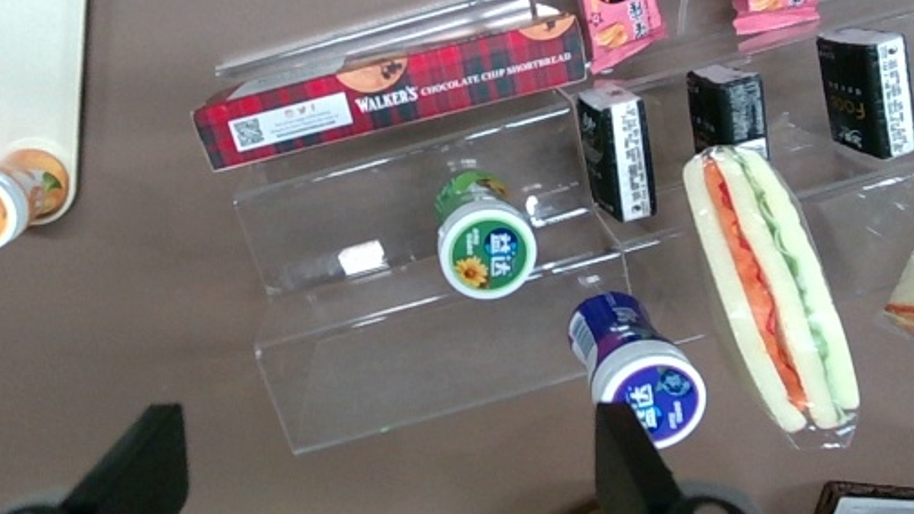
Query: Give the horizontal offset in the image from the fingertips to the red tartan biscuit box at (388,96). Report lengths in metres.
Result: 0.023m left
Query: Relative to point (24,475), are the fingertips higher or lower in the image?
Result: Higher
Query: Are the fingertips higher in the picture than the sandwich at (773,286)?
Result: No
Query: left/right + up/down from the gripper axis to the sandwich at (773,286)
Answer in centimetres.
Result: 17.9cm right and 3.3cm down
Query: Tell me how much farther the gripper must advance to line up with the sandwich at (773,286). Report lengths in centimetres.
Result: Around 19.9cm
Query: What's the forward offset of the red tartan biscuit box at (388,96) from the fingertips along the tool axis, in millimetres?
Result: Around 276mm
